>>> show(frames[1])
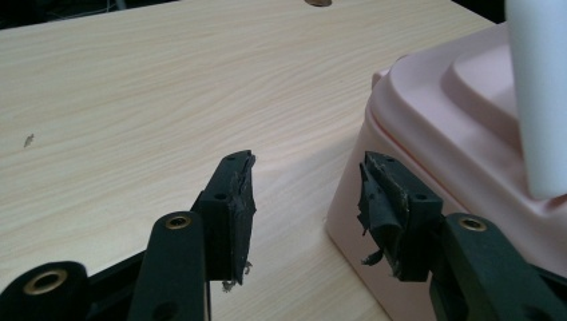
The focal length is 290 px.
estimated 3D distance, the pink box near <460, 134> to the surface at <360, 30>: 39 cm
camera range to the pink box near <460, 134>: 11 cm
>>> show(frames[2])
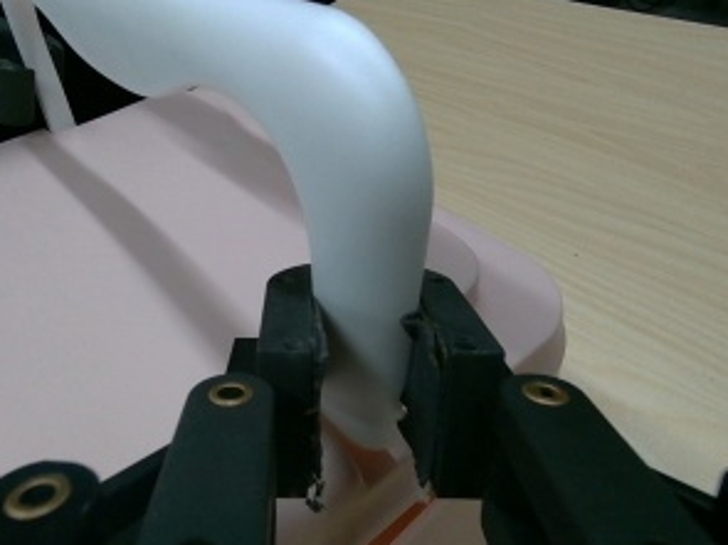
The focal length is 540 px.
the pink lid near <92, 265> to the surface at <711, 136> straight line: 41 cm
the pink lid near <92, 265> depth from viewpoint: 16 cm
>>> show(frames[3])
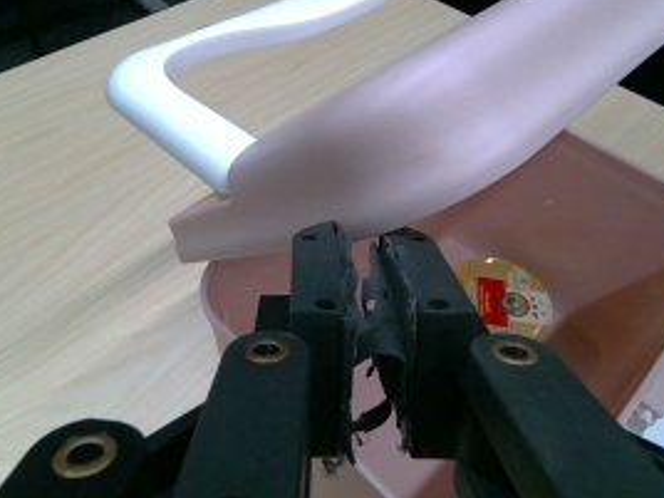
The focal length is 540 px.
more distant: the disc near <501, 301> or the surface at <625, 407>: the disc near <501, 301>
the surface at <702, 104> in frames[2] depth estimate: 42 cm
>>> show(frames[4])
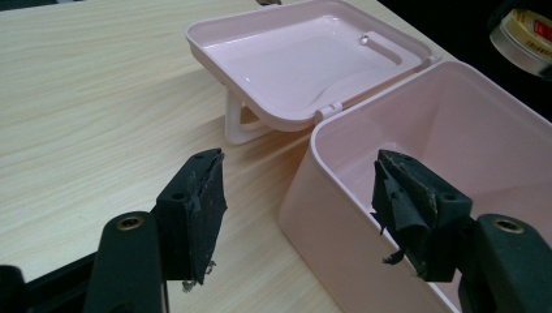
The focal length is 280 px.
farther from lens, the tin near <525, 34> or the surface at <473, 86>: the surface at <473, 86>
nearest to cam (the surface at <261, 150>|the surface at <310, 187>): the surface at <310, 187>
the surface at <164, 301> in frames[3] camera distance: 36 cm
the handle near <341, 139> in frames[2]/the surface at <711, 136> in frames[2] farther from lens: the surface at <711, 136> in frames[2]
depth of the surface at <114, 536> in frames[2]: 6 cm
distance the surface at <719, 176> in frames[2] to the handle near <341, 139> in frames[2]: 38 cm
